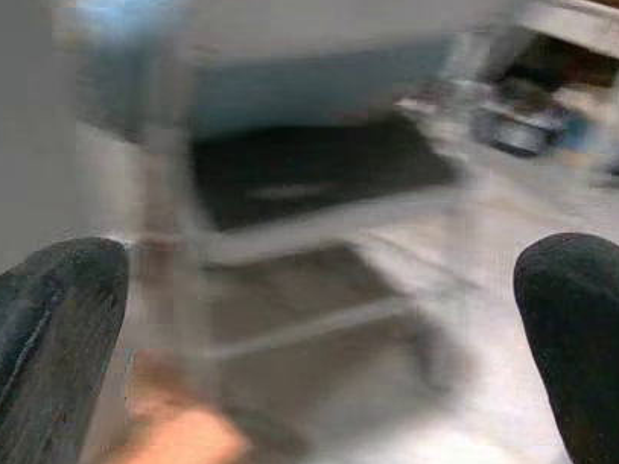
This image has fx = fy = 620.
lens-to-point (12, 309) distance:
6.9 centimeters
point (95, 359) distance from viewpoint:
8.2 centimeters
estimated 3D distance, point (12, 309) to point (130, 75):
53.4 centimeters
estimated 3D distance, point (6, 311) to point (92, 286):
1.3 centimeters
point (92, 286) camera depth:
8.0 centimeters
camera-to-point (143, 60) distance:
54.8 centimeters
measured distance point (428, 406) to point (95, 359):
91.8 centimeters
depth to point (130, 75):
56.2 centimeters
